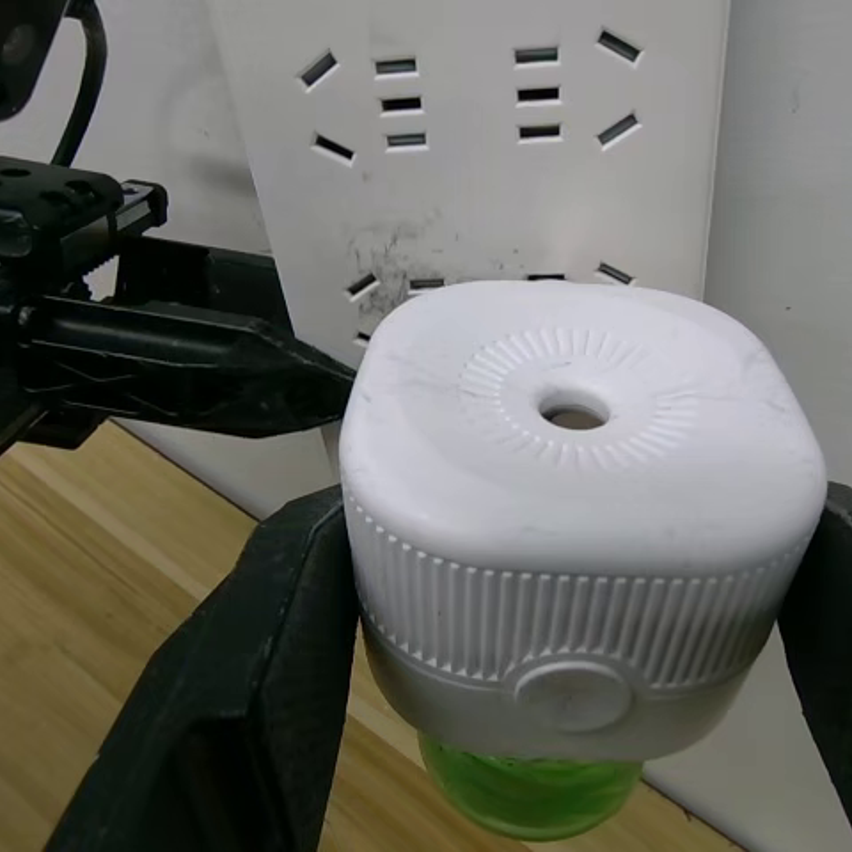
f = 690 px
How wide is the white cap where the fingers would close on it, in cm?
~5.1cm

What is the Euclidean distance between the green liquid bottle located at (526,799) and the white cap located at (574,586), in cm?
~5.9cm

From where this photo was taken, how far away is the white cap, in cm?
~6.9cm

